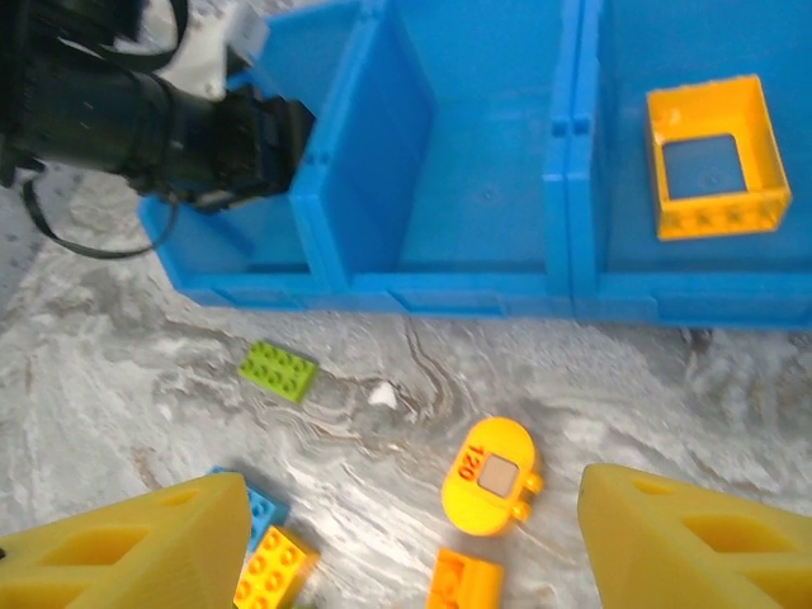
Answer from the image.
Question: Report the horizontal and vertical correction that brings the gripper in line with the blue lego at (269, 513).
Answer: Getting the TCP in line with the blue lego at (269, 513) takes 8.9 cm to the left and 18.4 cm down.

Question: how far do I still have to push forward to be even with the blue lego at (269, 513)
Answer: Depth-wise, along the approach, the blue lego at (269, 513) lies in front of the fingers by 16.0 cm.

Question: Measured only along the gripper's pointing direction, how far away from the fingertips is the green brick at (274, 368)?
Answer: In the gripper's forward direction, the gap from the tips to the green brick at (274, 368) measures 25.4 cm.

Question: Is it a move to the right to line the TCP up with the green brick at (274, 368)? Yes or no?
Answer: No.

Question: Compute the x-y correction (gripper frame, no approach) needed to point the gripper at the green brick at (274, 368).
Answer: To center the green brick at (274, 368) on the tool axis, the gripper moves 10.2 cm to the left and 13.4 cm down.

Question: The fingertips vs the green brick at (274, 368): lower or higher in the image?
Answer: The fingertips are lower in the image.

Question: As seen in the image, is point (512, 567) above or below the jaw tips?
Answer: In the image, point (512, 567) is below the jaw tips.

